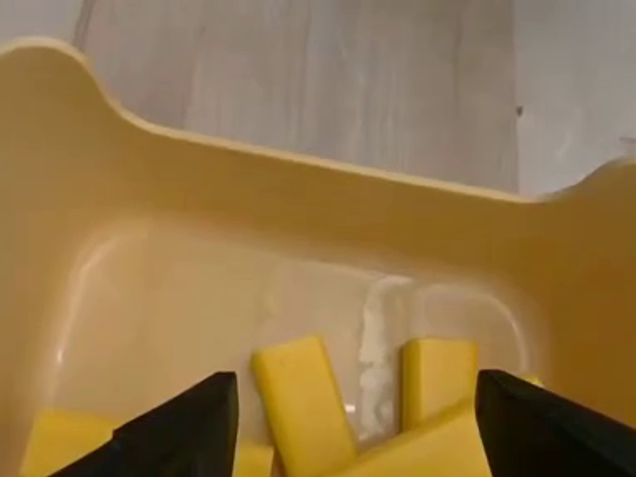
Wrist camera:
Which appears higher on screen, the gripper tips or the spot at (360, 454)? The gripper tips
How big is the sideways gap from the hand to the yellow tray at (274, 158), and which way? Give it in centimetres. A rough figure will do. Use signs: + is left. 2
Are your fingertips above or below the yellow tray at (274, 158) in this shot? Below
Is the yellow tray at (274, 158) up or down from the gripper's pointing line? up
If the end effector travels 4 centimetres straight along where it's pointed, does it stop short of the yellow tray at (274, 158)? Yes
